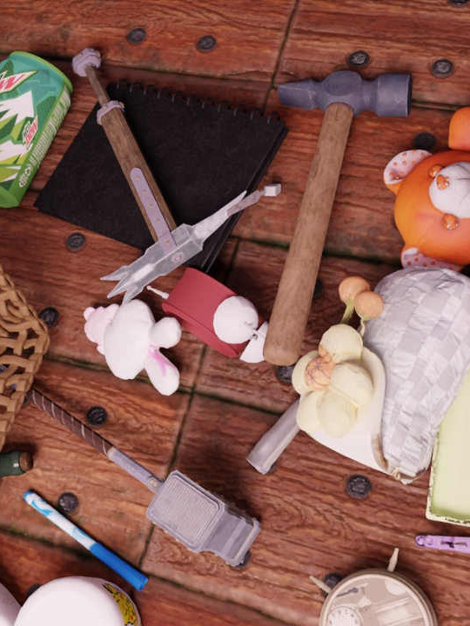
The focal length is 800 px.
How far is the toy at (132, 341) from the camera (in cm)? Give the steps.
Edges: (84, 331), (181, 331)
Real size ≈ 9.0 cm
Apparent size = 181 − 84 = 97 px
Depth = focal length × real size ÷ apparent size = 800 × 9.0 ÷ 97 = 74.2 cm
